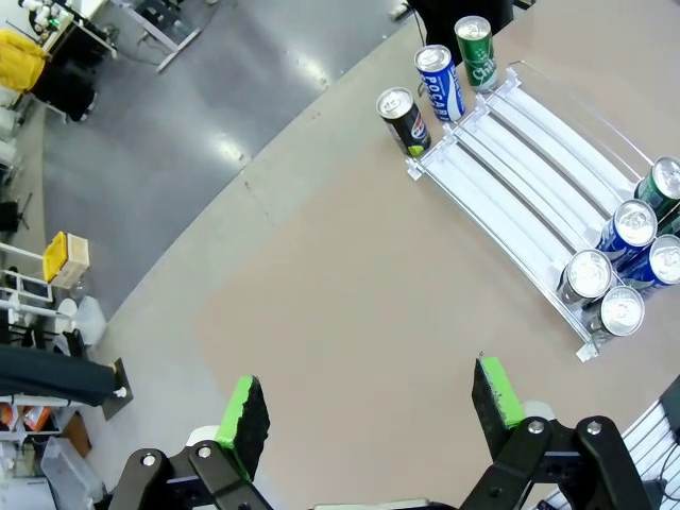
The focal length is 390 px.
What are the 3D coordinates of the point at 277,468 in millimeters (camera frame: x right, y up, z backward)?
(-101, -341, -561)

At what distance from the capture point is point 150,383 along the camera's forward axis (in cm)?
185.1

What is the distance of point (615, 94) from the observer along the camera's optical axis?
0.467 m

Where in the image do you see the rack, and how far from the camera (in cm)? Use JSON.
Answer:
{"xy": [530, 158], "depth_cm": 50.5}

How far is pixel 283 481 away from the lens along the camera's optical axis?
55.2cm

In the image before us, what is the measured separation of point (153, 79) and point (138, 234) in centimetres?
141.0

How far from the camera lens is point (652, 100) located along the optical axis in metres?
0.436

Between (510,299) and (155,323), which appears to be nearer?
(510,299)

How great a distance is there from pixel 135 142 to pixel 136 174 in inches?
12.48

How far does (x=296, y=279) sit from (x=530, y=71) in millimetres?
528

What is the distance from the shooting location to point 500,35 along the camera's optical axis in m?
0.571

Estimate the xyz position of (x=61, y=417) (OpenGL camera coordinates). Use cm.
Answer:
(-201.8, -114.2, -210.1)

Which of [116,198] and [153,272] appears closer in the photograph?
[153,272]

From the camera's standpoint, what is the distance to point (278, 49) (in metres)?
2.103

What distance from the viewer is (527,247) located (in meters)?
0.481

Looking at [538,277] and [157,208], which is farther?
[157,208]

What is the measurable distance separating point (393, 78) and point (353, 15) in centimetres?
62.5

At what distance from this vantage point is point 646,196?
13.37 inches
